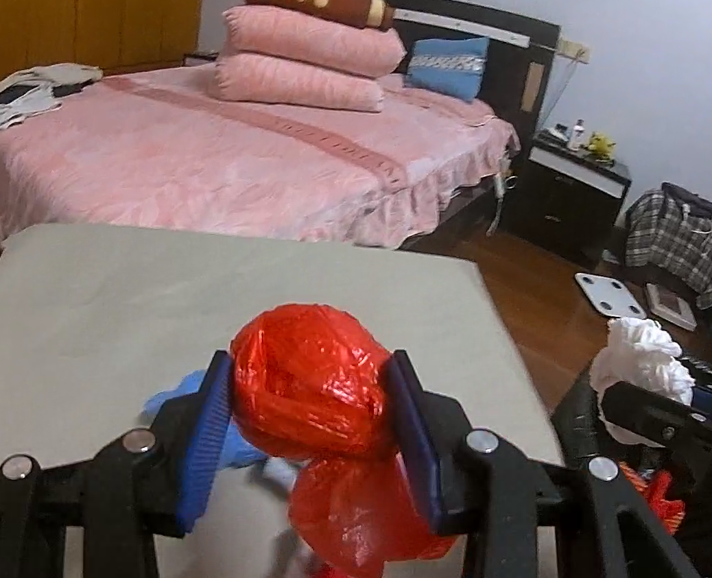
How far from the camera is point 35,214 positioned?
0.651m

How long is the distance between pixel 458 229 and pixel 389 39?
739mm

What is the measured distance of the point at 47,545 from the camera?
5.0 centimetres

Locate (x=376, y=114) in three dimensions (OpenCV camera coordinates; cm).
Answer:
(8.1, -61.4, 140.9)

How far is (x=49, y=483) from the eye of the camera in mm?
60

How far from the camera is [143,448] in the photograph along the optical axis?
7.0cm

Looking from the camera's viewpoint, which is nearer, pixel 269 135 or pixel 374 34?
pixel 269 135

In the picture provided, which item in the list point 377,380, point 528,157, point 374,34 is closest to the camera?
point 377,380

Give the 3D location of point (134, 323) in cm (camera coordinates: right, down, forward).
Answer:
(-19.6, 3.3, 33.9)

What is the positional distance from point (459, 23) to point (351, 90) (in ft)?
3.554

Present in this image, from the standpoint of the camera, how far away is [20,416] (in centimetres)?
22.7

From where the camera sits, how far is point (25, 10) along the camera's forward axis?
5.421ft

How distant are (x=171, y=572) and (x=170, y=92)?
155.6 cm

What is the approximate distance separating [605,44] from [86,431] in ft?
7.758

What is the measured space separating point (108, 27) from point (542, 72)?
2.939 m

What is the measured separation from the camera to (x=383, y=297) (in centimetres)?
44.5

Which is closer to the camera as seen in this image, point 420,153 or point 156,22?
point 420,153

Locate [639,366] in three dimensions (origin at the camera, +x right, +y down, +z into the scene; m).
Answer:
(0.123, 0.035, 0.150)

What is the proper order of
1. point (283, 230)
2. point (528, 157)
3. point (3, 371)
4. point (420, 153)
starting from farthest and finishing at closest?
1. point (528, 157)
2. point (420, 153)
3. point (283, 230)
4. point (3, 371)

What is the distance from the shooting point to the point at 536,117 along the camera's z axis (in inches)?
74.28

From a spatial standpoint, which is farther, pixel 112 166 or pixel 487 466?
pixel 112 166

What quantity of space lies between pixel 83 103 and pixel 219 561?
1.456 m

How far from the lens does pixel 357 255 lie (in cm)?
50.6
